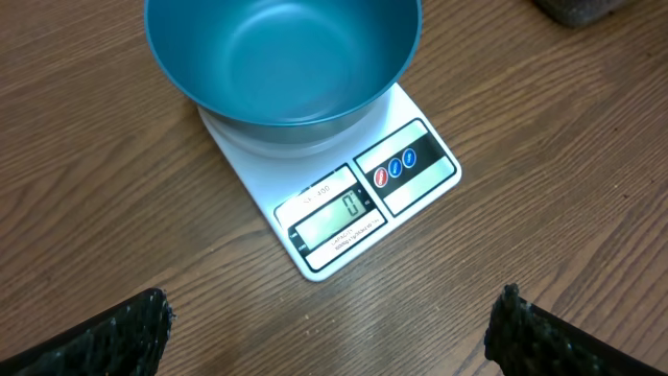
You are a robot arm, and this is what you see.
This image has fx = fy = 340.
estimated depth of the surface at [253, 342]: 24 cm.
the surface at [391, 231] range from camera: 26 cm.
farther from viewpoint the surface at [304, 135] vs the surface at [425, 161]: The surface at [425, 161].
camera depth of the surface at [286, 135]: 20 cm.
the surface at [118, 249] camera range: 25 cm.
